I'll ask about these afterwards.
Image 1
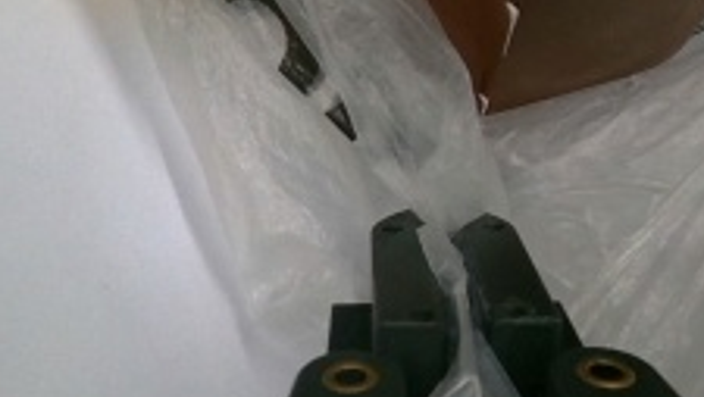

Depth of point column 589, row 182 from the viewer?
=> 10.1 cm
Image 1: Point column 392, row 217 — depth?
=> 9.4 cm
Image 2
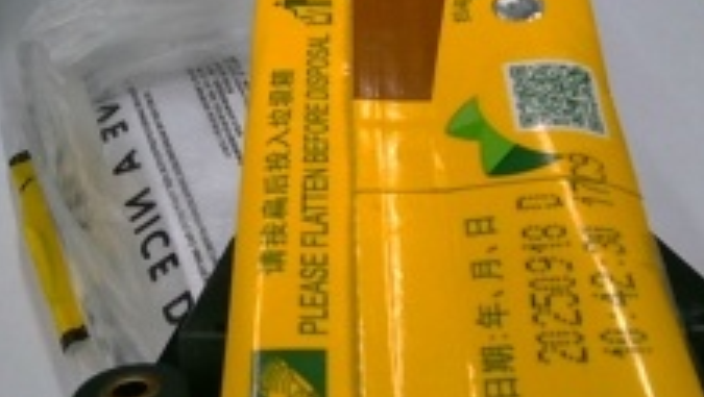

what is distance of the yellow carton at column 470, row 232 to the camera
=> 7.5 cm
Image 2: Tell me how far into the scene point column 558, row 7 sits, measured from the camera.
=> 9.1 cm
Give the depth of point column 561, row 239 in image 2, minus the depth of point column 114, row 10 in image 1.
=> -6.3 cm
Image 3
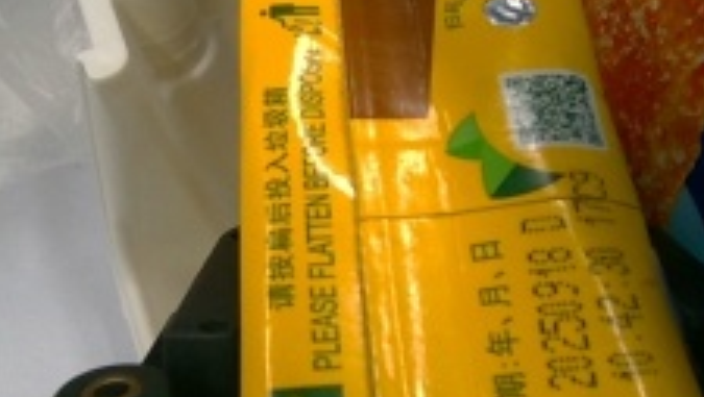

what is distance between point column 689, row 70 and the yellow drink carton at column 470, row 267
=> 4.3 cm
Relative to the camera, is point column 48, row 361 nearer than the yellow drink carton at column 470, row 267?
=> Nope
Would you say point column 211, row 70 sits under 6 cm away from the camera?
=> Nope
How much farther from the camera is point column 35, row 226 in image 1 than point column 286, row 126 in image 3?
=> 3.7 cm
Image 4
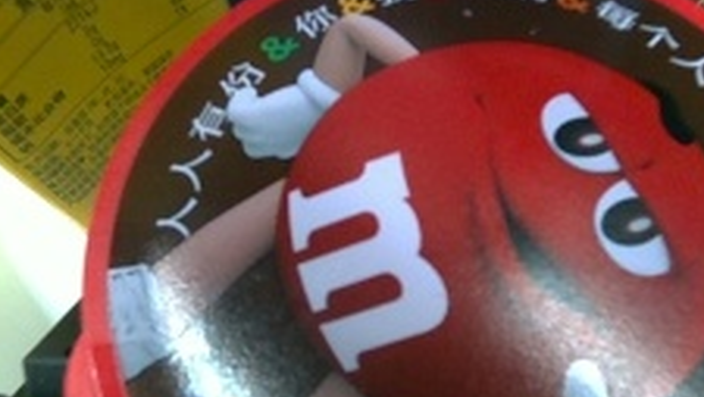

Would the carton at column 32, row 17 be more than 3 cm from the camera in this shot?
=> Yep
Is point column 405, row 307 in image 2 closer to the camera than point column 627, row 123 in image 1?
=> Yep
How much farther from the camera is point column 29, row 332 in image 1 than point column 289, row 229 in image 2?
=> 3.6 cm
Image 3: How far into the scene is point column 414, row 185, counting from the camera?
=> 7.8 cm
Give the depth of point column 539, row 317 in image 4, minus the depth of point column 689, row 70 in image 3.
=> -2.4 cm
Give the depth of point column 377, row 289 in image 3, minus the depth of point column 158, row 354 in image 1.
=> -3.9 cm
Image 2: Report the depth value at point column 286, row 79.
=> 8.9 cm
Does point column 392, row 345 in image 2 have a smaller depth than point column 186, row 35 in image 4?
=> Yep
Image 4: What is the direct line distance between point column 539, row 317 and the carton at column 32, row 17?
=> 6.7 cm
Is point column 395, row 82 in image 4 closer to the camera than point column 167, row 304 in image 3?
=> Yep
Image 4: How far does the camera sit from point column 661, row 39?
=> 7.6 cm
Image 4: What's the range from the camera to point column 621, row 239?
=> 6.7 cm
